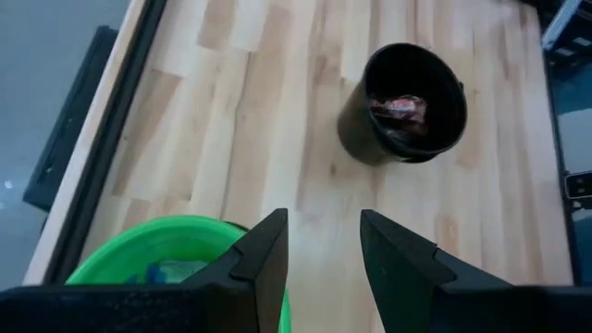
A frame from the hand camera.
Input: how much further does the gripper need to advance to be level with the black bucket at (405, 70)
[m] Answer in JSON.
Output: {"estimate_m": 0.335}
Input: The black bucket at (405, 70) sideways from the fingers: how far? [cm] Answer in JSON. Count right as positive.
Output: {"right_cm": 13.5}
